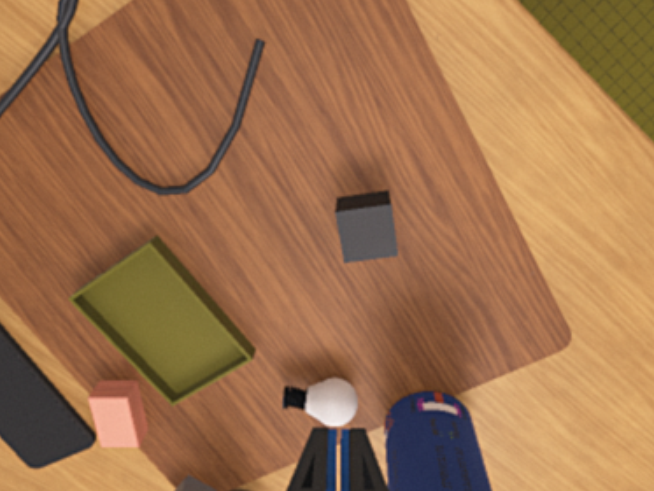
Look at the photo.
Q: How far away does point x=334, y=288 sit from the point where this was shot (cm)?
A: about 35.6cm
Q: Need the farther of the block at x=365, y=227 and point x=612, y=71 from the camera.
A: point x=612, y=71
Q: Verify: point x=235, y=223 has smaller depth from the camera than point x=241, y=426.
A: yes
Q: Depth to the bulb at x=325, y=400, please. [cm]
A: about 36.1cm
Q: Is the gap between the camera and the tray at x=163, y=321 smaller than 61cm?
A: yes
